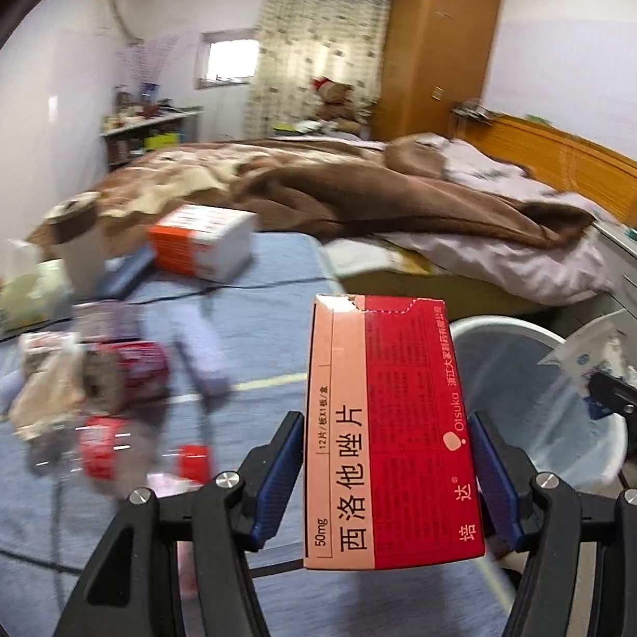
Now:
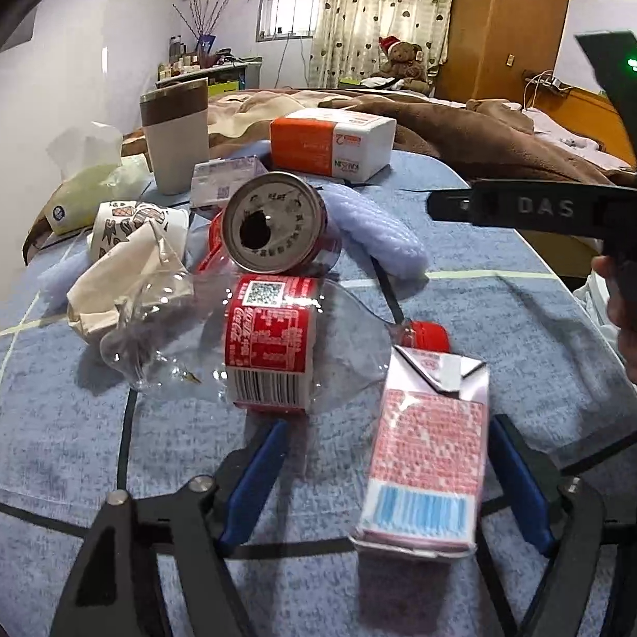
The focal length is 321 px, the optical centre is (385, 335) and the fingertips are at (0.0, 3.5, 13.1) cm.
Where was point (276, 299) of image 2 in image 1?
[100, 440]
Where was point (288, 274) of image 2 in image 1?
[113, 417]
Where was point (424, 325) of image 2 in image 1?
[190, 449]
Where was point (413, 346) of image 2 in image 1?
[179, 464]
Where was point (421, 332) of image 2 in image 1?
[185, 454]
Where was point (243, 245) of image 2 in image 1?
[88, 394]
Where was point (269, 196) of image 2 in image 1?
[95, 367]
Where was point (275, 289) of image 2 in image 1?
[100, 433]
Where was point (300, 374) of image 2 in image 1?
[115, 482]
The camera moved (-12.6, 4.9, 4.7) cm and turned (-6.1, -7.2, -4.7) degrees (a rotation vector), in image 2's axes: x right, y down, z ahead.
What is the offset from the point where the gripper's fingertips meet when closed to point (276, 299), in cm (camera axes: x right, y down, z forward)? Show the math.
In image 1: (100, 440)
Lens distortion: too large to triangulate
Depth ≈ 11.3 cm
Right of the camera ≈ -4.0 cm
Down from the camera ≈ -1.3 cm
Offset = (right, down, depth) - fingertips = (-4.0, -1.3, 11.3) - (0.0, 3.5, 13.1) = (-4.0, -4.8, -1.8) cm
Between the fingers? no
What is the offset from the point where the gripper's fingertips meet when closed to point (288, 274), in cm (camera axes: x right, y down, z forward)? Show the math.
In image 1: (113, 417)
Lens distortion: too large to triangulate
Depth ≈ 13.6 cm
Right of the camera ≈ -4.3 cm
Down from the camera ≈ -2.7 cm
Offset = (right, down, depth) - fingertips = (-4.3, -2.7, 13.6) - (0.0, 3.5, 13.1) = (-4.3, -6.2, 0.5) cm
Between the fingers? no
